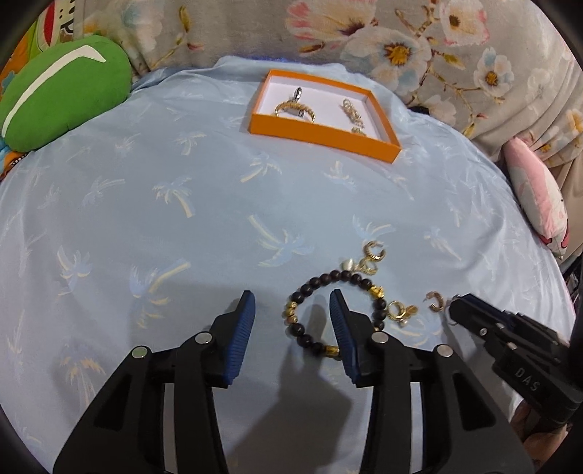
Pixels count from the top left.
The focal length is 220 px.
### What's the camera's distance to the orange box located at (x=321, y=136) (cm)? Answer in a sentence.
I'd say 26.5cm.

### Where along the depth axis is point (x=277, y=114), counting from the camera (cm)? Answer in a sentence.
It's 28.8cm away.

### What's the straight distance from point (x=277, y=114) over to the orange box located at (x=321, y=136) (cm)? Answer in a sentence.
They're about 7.9cm apart.

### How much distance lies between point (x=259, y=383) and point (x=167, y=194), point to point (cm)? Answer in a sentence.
I get 16.0cm.

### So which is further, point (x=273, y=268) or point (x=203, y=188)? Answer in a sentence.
That's point (x=203, y=188).

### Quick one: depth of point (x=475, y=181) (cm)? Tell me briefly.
Looks like 35.6cm.

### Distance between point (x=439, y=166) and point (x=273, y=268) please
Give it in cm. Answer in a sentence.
My estimate is 38.2cm.

